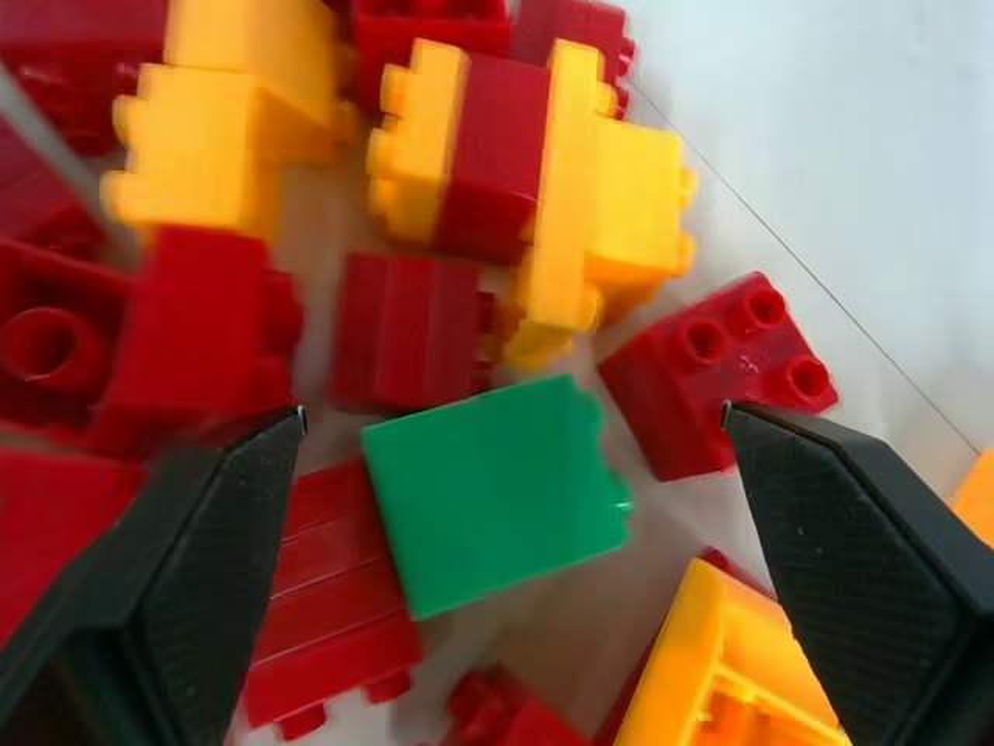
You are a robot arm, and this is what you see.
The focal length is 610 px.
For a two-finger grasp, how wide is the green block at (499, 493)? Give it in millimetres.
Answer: Approx. 37 mm.
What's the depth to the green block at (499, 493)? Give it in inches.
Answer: Approx. 3.9 in.
